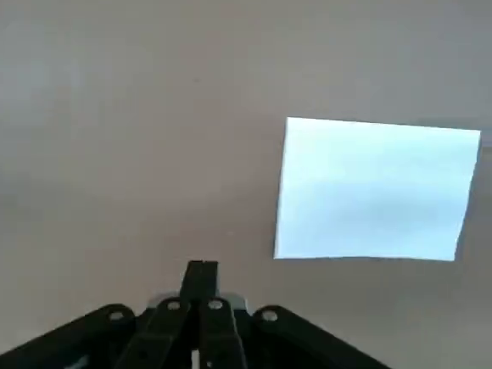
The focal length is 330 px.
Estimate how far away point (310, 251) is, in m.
0.502
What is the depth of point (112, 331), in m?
0.098
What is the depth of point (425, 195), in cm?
50.4
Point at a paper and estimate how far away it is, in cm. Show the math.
Pixel: (376, 190)
Endpoints: (372, 256), (382, 124)
Apparent size = √((382 - 372)² + (256 - 124)²) = 132 px
Real size ≈ 20.6 cm
Depth = focal length × real size / apparent size = 330 × 20.6 / 132 = 51.5 cm
